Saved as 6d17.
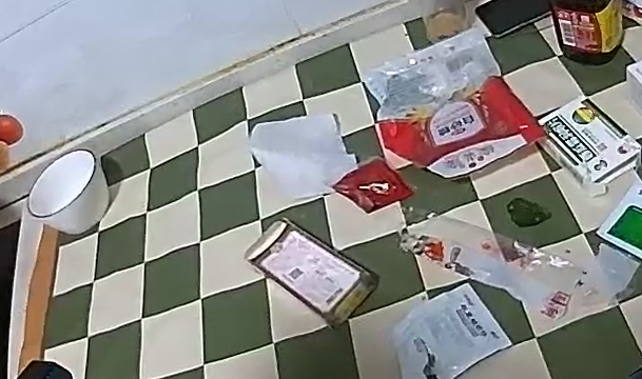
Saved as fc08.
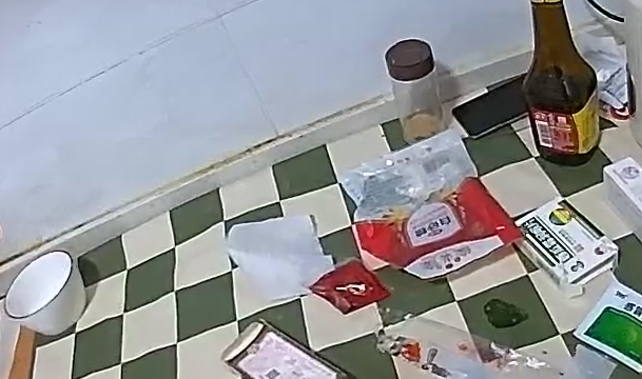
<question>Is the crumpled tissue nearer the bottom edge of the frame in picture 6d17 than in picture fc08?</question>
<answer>no</answer>
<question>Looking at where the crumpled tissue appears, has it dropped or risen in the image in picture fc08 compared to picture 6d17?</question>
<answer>dropped</answer>
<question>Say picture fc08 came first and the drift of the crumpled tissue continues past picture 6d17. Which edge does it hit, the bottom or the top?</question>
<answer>the top</answer>
